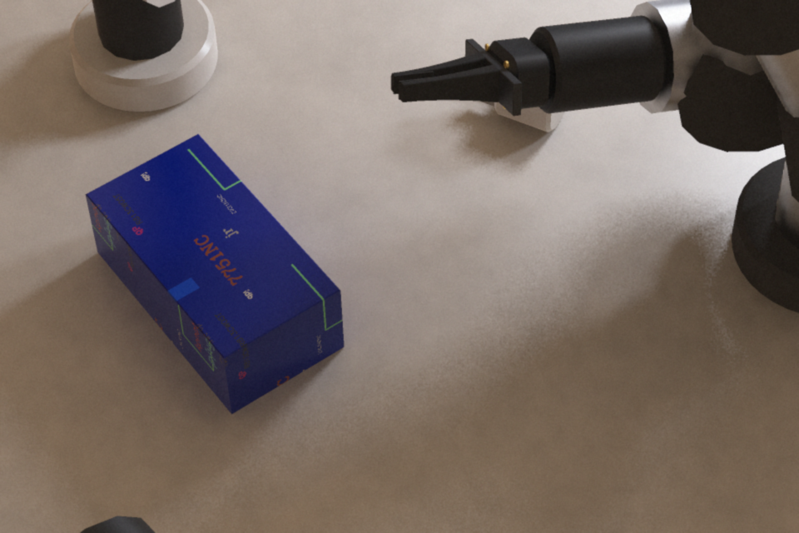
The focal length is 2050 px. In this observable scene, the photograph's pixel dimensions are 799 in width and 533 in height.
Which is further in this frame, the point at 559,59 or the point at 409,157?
the point at 409,157

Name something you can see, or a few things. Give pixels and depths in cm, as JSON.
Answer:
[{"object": "box", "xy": [216, 272], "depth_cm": 136.4}]

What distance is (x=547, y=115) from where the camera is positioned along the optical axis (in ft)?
4.911

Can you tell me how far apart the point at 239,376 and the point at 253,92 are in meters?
0.290

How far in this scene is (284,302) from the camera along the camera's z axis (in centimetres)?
134.8

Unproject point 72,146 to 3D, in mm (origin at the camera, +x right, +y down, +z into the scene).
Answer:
(-242, -88, 1522)

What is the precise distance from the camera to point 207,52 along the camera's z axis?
1.537 m

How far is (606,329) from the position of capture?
55.56 inches

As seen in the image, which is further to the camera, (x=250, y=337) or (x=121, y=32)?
(x=121, y=32)

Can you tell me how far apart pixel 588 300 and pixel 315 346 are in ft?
0.642

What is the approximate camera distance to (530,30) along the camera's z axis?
5.212ft

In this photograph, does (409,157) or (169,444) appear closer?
(169,444)

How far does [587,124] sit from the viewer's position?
1.528 meters

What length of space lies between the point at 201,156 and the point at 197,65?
0.127 m

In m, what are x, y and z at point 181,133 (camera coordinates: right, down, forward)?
(-0.163, -0.099, 1.528)

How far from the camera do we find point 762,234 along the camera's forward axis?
1416mm

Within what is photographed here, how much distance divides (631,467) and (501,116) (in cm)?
31.9

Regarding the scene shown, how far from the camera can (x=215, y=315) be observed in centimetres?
134.2
